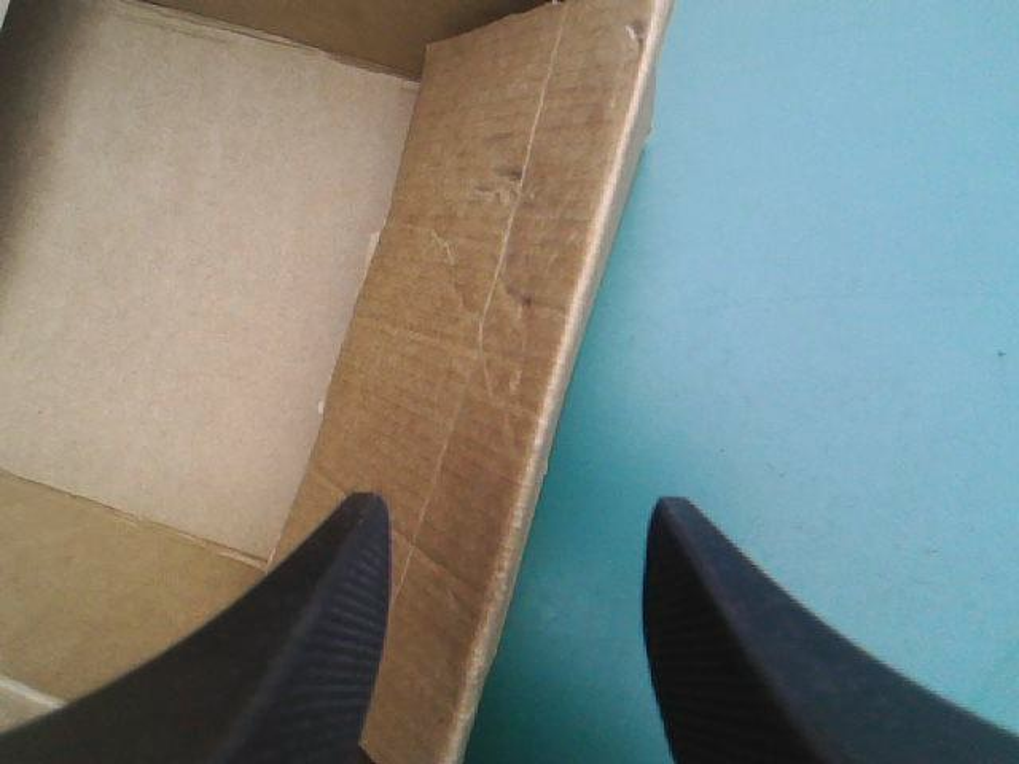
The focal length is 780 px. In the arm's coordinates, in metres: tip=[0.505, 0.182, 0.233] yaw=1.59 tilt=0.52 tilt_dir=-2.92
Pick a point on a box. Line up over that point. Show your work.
Box: pixel (303, 258)
Where the gripper would land: (557, 503)
Gap right in the picture ~ -0.089 m
Gap up in the picture ~ 0.083 m
Picture right, in the arm's axes = (cos(yaw), sin(yaw)) = (cos(1.59), sin(1.59)) = (-0.019, 1.000)
Picture up, in the arm's axes = (-sin(yaw), cos(yaw)) = (-1.000, -0.019)
Move = gap right * picture right + gap up * picture up = -0.089 * (-0.019, 1.000) + 0.083 * (-1.000, -0.019) = (-0.081, -0.091) m
Goal = tip + move = (0.505, 0.182) + (-0.081, -0.091) = (0.424, 0.091) m
Length of the move = sqrt((-0.081)**2 + (-0.091)**2) = 0.122 m
Lined up before moving (within 0.02 m)? 0.122 >= 0.02, so no
